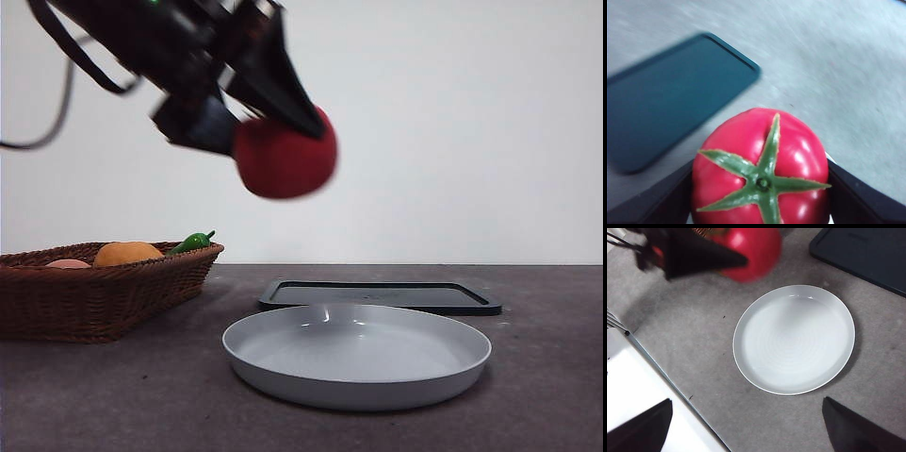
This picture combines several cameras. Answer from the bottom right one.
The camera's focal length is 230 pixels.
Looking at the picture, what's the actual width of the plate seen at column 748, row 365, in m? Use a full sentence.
The real width of the plate seen at column 748, row 365 is roughly 0.186 meters.

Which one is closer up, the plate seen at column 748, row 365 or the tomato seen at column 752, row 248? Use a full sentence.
Depth-wise, of the plate seen at column 748, row 365 and the tomato seen at column 752, row 248, the nearer is the tomato.

